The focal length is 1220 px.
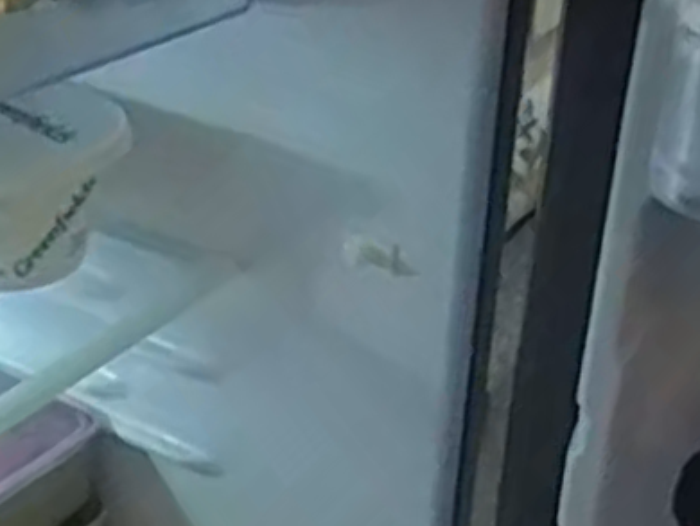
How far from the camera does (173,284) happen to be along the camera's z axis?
22.71 inches

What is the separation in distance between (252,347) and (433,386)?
94 millimetres

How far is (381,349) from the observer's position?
531mm

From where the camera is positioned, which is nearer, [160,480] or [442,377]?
[442,377]

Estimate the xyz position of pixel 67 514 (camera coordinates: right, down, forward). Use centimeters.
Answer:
(-14.8, 13.2, 63.5)

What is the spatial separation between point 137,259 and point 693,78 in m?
0.315

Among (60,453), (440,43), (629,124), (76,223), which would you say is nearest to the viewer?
(629,124)

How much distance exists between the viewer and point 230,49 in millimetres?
508

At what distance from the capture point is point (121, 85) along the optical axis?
53.8 cm

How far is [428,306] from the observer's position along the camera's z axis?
0.511 metres

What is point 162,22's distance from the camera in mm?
513

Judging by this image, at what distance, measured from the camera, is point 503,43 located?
46.1 centimetres

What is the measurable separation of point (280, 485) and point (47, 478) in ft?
0.398

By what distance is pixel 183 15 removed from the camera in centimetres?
50.6

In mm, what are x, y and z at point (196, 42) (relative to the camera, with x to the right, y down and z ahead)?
(-65, -94, 512)

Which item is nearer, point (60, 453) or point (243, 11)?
point (243, 11)

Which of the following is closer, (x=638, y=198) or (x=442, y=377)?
(x=638, y=198)

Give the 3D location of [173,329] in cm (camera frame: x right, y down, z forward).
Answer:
(-8.6, 3.2, 58.9)

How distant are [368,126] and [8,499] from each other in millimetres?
270

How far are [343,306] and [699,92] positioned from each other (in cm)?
22.5

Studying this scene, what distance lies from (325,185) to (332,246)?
0.027 metres

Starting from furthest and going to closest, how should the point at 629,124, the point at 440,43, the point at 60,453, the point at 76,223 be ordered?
the point at 60,453 → the point at 76,223 → the point at 440,43 → the point at 629,124

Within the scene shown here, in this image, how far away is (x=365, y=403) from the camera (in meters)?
0.551
